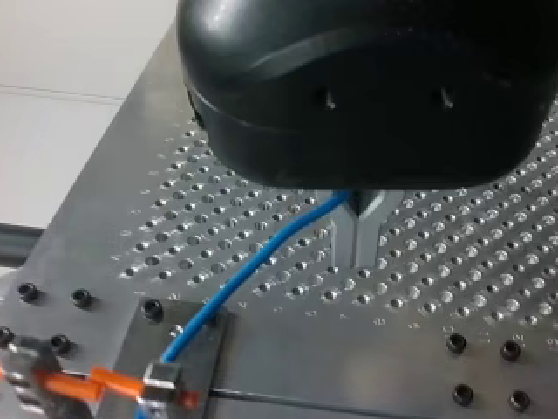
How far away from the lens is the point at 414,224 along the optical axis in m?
0.364

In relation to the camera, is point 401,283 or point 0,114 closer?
point 401,283

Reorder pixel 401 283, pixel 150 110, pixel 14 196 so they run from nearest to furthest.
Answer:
pixel 401 283
pixel 150 110
pixel 14 196

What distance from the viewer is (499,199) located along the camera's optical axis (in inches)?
15.02

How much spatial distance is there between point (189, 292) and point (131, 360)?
0.170 feet

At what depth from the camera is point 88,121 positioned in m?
1.538

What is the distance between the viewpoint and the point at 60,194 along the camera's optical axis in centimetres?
132.7

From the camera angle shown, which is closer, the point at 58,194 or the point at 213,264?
the point at 213,264

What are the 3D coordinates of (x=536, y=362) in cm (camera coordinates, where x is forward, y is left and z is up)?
(28.9, -14.4, -8.6)

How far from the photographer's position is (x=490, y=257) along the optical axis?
0.342 metres

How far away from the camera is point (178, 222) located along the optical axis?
1.166 feet

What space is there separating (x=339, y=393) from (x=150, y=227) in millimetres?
162

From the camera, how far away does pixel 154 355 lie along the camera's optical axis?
11.17 inches

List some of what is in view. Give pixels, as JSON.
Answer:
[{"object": "blue cable", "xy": [238, 281]}]

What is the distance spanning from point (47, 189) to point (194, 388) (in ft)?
3.926

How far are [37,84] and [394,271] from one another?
4.991 ft

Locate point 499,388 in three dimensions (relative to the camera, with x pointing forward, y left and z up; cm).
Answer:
(27.7, -11.8, -9.6)

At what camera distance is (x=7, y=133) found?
58.51 inches
